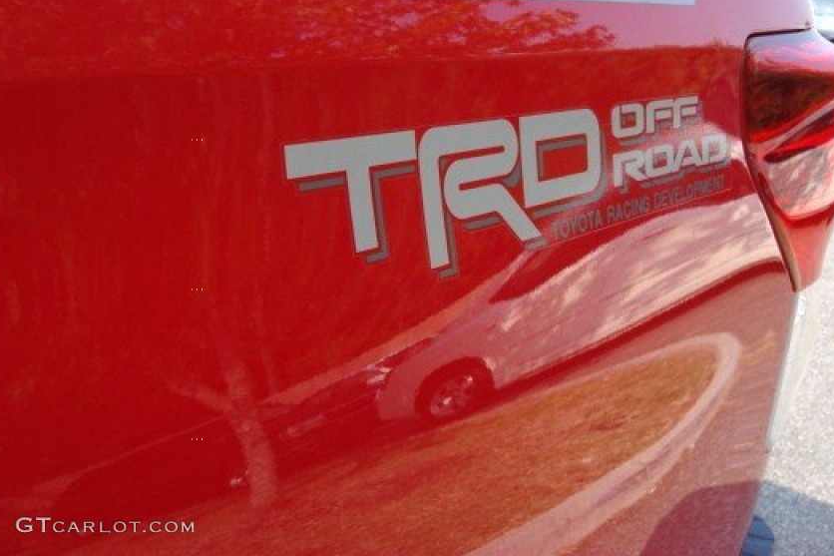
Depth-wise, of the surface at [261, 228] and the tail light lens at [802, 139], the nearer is the surface at [261, 228].
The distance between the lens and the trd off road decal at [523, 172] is 1.72 m.
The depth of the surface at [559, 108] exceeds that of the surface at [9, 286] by 0.36 m.
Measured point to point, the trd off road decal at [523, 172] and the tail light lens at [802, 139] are 0.57 m apart.
